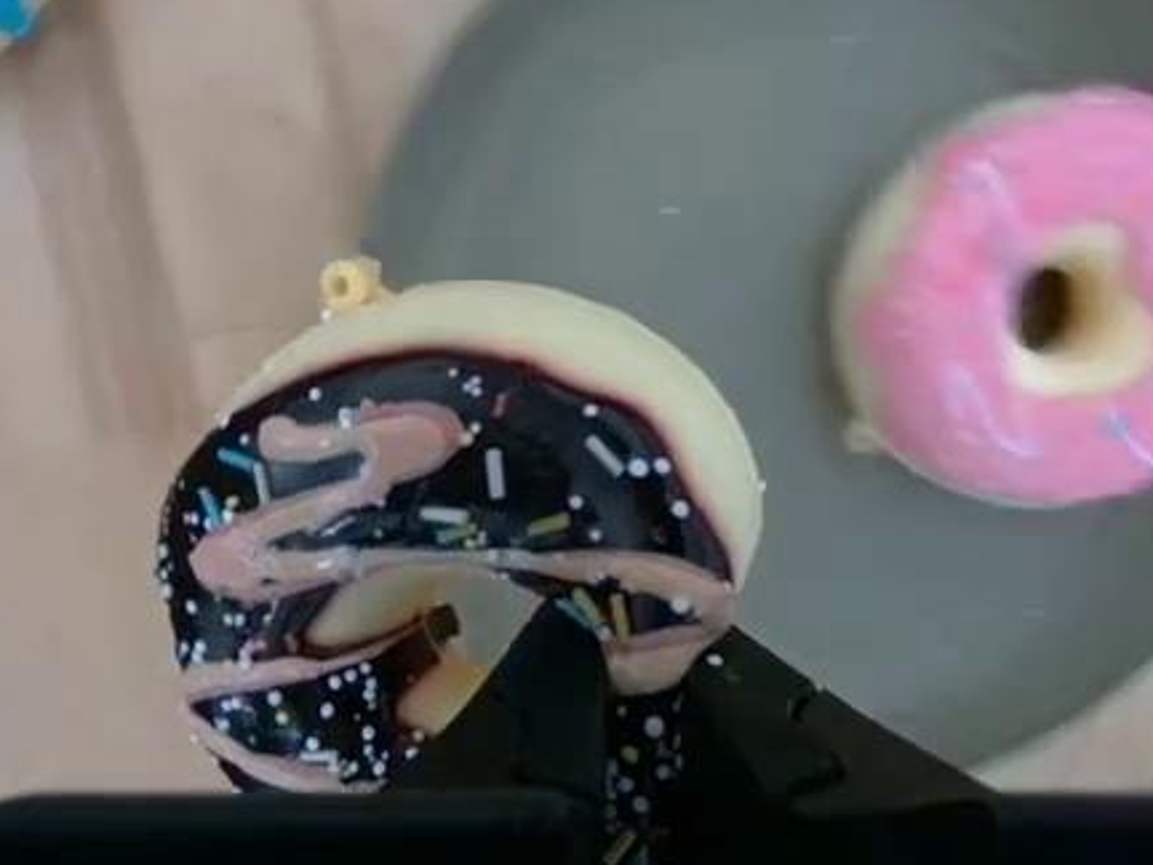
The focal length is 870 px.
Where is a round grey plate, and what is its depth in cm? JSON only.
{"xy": [665, 124], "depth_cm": 18.4}
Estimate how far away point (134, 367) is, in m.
0.201
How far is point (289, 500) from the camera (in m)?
0.090
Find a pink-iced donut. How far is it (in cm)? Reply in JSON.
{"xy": [1055, 300], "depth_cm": 17.5}
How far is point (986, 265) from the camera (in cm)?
16.0
